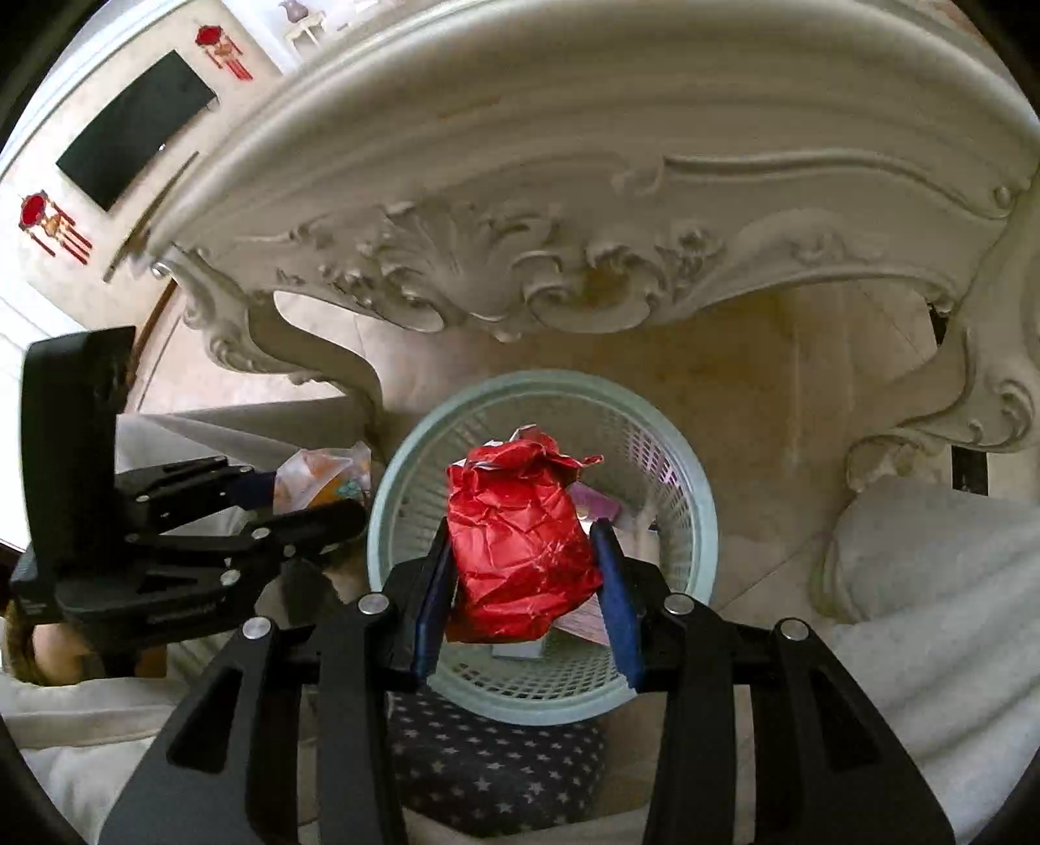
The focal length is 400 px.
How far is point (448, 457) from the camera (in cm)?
33.1
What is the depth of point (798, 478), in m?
0.396
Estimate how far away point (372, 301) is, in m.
0.265
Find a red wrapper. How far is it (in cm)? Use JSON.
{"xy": [525, 564], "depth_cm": 9.8}
